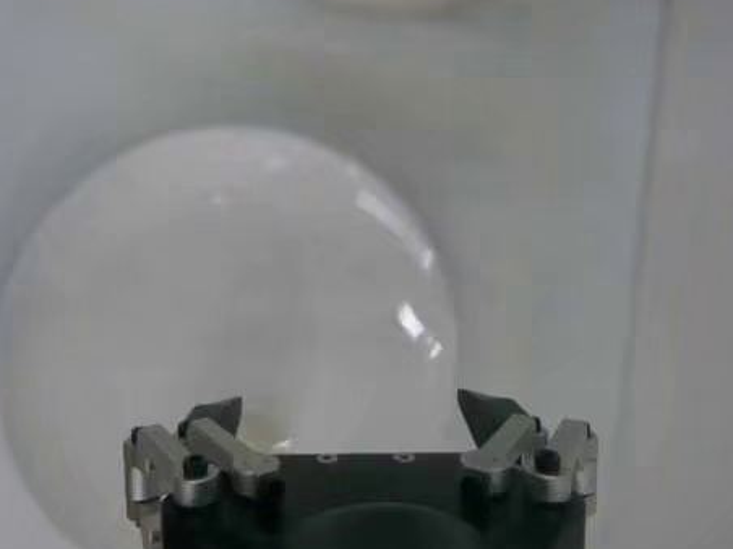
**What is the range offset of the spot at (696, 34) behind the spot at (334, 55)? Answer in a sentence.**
In this image, the spot at (696, 34) is behind the spot at (334, 55) by roughly 8.9 centimeters.

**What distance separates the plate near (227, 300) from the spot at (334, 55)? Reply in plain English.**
Straight-line distance, the plate near (227, 300) to the spot at (334, 55): 19.8 centimeters.

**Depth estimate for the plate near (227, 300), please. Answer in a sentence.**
The distance from the camera to the plate near (227, 300) is 37.0 centimeters.

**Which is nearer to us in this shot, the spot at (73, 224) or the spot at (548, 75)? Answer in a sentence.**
Of the spot at (73, 224) and the spot at (548, 75), the one in front from the camera's view is the spot at (73, 224).

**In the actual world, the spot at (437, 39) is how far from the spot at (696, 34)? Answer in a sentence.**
In the real scene, the spot at (437, 39) and the spot at (696, 34) are separated by 24.2 centimeters, point to point.

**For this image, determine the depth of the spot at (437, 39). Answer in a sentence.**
The z-distance from the camera to the spot at (437, 39) is 43.1 centimeters.

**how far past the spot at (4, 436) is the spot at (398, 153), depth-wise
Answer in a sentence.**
Depth-wise, the spot at (398, 153) exceeds the spot at (4, 436) by 10.0 centimeters.

